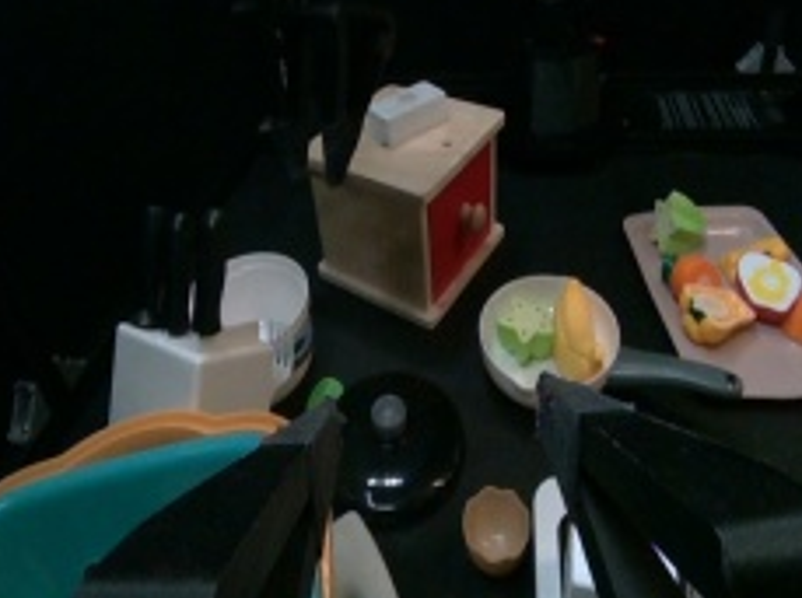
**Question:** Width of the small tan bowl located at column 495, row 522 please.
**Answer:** 42 mm

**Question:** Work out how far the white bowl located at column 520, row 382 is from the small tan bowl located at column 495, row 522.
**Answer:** 95 mm

